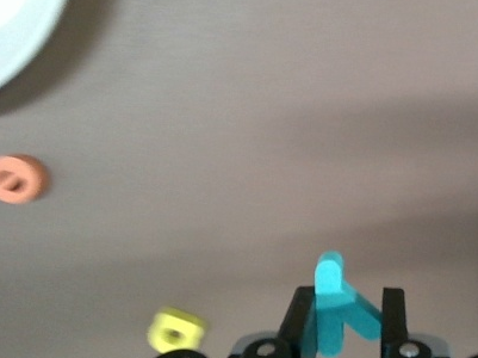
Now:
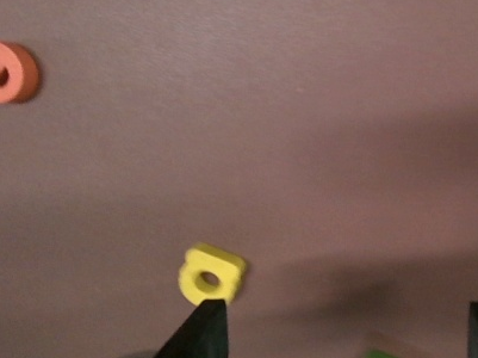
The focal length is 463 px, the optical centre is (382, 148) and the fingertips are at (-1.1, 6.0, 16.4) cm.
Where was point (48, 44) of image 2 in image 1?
[56, 156]
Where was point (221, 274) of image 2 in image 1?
[184, 330]
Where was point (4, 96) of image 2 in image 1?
[17, 197]
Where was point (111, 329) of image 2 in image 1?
out of view
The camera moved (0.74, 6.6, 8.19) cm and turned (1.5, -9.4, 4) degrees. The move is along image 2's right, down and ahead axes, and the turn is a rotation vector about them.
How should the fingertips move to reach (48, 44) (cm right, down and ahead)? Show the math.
Same point in image 1: (56, 156)
Lens distortion: small
Without the rotation = (56, 156) rotated by (-1.5, 9.4, -4) degrees = (160, 185)
Parallax in y = 185 - 44 = 141 px
Pixels from centre = 185 - 148 = 37 px
Depth = (focal length * move down - pixels from centre * move ahead) / parallax = (463 * 6.6 - 37 * 8.19) / 141 = (3055.8 - 303.03) / 141 = 2752.77 / 141 = 19.5 cm
Right of the camera: about -14.2 cm
Down from the camera: about -4.5 cm
From the fingertips = (right, down, depth) - fingertips = (-14.2, -4.5, 19.5) - (-1.1, 6.0, 16.4) = (-13.1, -10.5, 3.1) cm
Is that point where the fingertips would close? no
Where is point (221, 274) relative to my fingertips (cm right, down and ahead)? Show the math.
Same point in image 1: (184, 330)
Lens distortion: small
Without the rotation = (184, 330) rotated by (-1.5, 9.4, -4) degrees = (280, 345)
Parallax in y = 345 - 274 = 71 px
Pixels from centre = 345 - 148 = 197 px
Depth = (focal length * move down - pixels from centre * move ahead) / parallax = (463 * 6.6 - 197 * 8.19) / 71 = (3055.8 - 1613.43) / 71 = 1442.37 / 71 = 20.3 cm
Right of the camera = (x - centre x) * depth / focal length = (221 - 382) * 20.3 / 463 = -7.1 cm
Down from the camera = (y - centre y) * depth / focal length = (274 - 148) * 20.3 / 463 = 5.5 cm
From the fingertips = (right, down, depth) - fingertips = (-7.1, 5.5, 20.3) - (-1.1, 6.0, 16.4) = (-6.0, -0.5, 3.9) cm
Is that point where the fingertips would close? no
